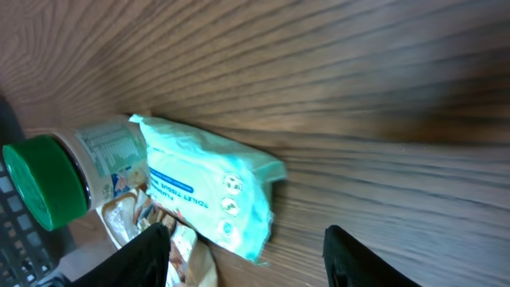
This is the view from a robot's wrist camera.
Operator: From the camera's view, which side of the green lid seen at (45, 178), right or left, is nearer to the gripper?
Robot: right
Operator: For the green lid seen at (45, 178) to be deleted by the crop, which half of the frame should be trimmed off, right or left?
Robot: left
